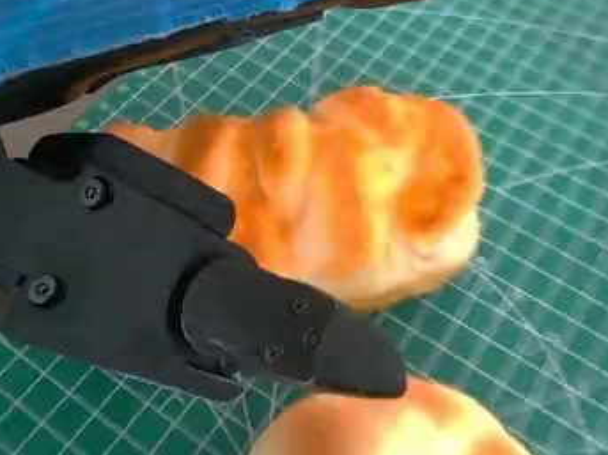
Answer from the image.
| the spot at (291, 84) / the long glazed bread near (335, 186) distance (cm) | 8 |
| the spot at (498, 176) ↔ the spot at (477, 32) distance (cm) | 7 |
| the long glazed bread near (335, 186) observed depth (cm) | 19 |
